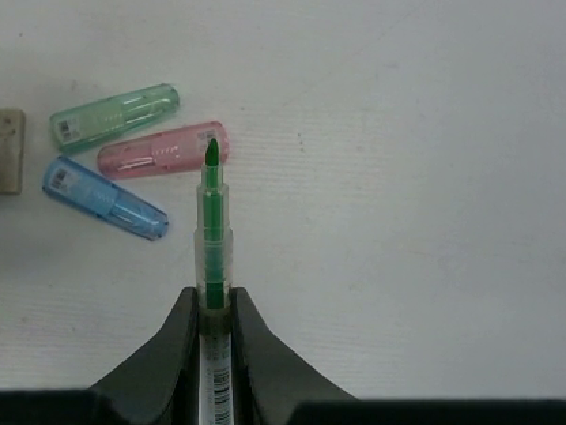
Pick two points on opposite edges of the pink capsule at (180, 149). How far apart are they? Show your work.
Physical size ≈ 8.5 cm
Edge pixels: (98, 167), (227, 140)
Size in pixels = √((227 - 98)² + (167 - 140)²) = 132 px
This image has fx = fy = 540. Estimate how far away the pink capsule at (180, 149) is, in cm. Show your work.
Distance = focal length · physical size / size in pixels = 540 · 8.5 / 132 = 34.8 cm
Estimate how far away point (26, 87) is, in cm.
35.5
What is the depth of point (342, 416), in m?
0.03
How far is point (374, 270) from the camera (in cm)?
35.2
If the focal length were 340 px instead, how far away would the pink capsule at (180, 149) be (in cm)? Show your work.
Distance = focal length · physical size / size in pixels = 340 · 8.5 / 132 = 21.9 cm
